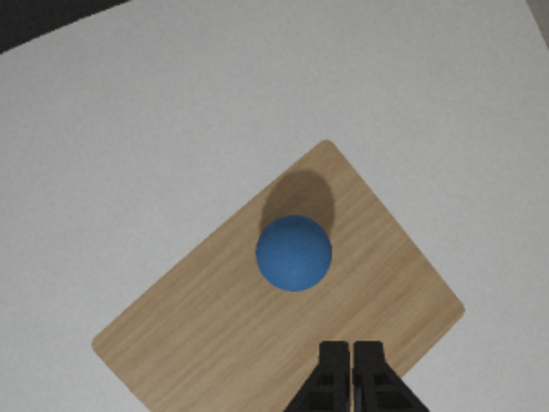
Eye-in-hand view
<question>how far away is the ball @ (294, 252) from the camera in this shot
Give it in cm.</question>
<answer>approx. 41.7cm</answer>
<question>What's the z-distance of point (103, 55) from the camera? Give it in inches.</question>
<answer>approx. 18.5in</answer>
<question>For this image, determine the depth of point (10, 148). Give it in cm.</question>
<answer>approx. 44.9cm</answer>
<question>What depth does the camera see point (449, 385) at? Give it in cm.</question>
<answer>approx. 49.9cm</answer>
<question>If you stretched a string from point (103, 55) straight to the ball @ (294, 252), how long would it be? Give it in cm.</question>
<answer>approx. 26.3cm</answer>
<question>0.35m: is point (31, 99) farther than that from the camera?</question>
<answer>yep</answer>
